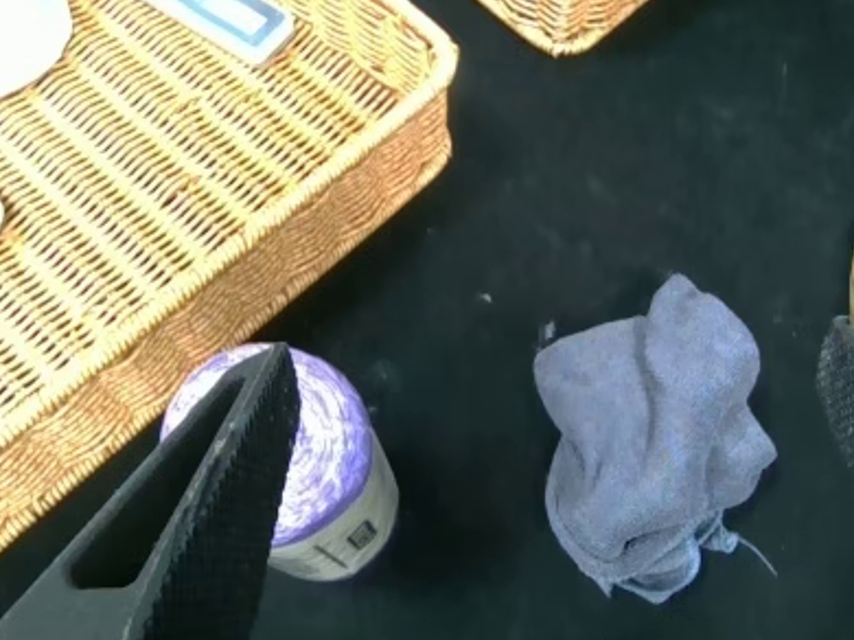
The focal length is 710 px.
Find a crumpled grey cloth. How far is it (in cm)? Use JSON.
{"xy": [658, 461], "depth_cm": 26.8}
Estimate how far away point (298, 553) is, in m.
0.223
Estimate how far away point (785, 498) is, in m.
0.327
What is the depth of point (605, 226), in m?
0.371
